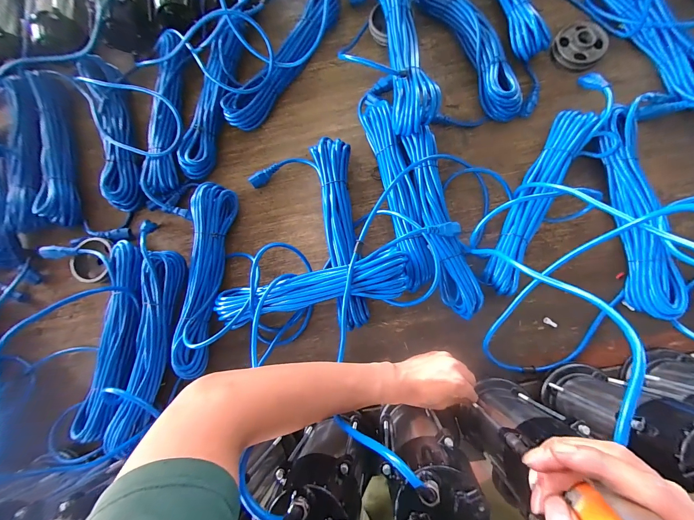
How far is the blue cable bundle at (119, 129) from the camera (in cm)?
59.9
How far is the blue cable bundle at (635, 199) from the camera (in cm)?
48.7
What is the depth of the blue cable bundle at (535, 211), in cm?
50.2
